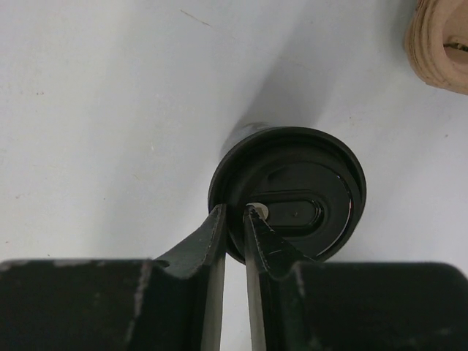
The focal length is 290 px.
If the robot picked up the brown pulp cup carrier at pixel (436, 40), which horizontal direction would it need to carry it to reach the black lid at pixel (297, 171)?
Left.
Relative to where the brown pulp cup carrier at pixel (436, 40) is in the frame, is the black lid at pixel (297, 171) up or down?
Down.
Would moving the gripper ahead by 70 millimetres leave its fingertips short of the brown pulp cup carrier at pixel (436, 40)? (Y/N)
Y.
